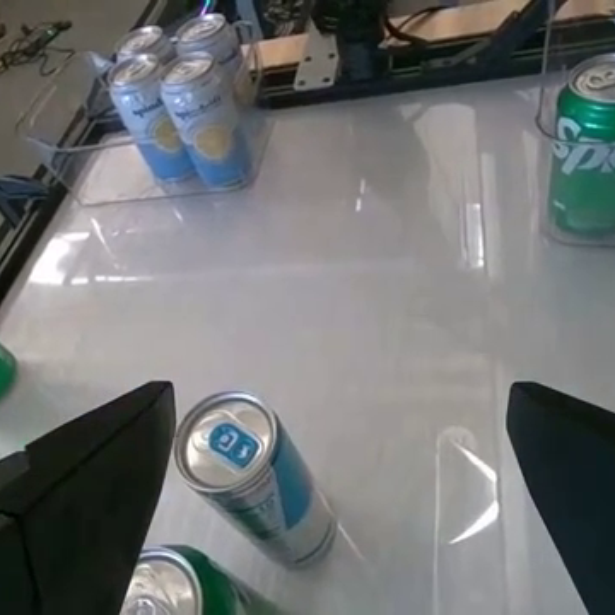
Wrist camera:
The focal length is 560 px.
Q: Could you tell me how long the blue can @ (199, 94) is in the real world (mm)?
A: 133
Q: Is the width of the soda can @ (236, 455) above 20 millimetres?
A: yes
Q: Width of the blue can @ (199, 94) please. I need it in mm.
A: 62
Q: how far apart the blue can @ (199, 94) and the soda can @ (236, 455)
I need it in mm.
A: 380
Q: Which is further off, the soda can @ (236, 455) or the blue can @ (199, 94)?
A: blue can
